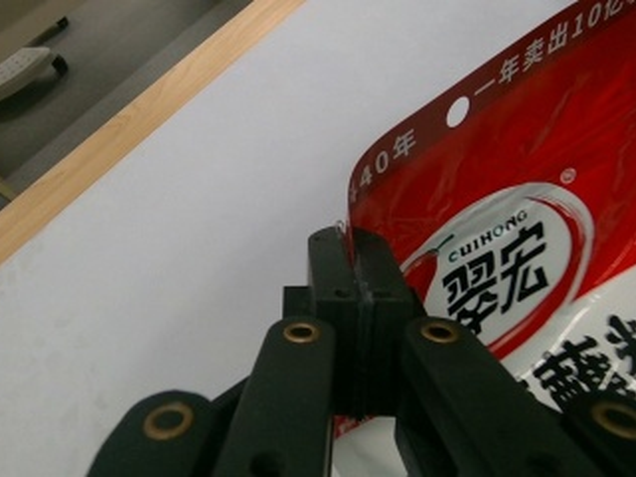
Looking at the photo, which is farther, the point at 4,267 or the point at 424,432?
the point at 4,267

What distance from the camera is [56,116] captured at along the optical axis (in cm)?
146.9

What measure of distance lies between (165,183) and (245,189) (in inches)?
2.76

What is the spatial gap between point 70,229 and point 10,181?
129.8 cm

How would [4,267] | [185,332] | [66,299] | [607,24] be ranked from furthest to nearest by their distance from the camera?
[4,267] → [66,299] → [185,332] → [607,24]

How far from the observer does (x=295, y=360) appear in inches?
2.58

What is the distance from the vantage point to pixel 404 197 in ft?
0.413

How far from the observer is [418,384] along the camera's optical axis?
6.7 cm

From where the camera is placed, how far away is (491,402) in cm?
5.7

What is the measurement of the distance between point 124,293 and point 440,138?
9.78 inches

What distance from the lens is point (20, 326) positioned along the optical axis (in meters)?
0.294

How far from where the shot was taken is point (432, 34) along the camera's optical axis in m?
0.361

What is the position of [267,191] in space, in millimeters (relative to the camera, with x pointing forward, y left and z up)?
(311, 37, 34)

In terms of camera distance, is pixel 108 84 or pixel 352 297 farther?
pixel 108 84

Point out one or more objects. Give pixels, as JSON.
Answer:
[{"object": "red pouch", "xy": [533, 229]}]

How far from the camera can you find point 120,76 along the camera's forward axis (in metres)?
1.509

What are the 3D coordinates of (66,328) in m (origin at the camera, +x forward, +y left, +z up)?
(0.286, 0.172, -0.062)

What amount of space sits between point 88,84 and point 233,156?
1499 mm
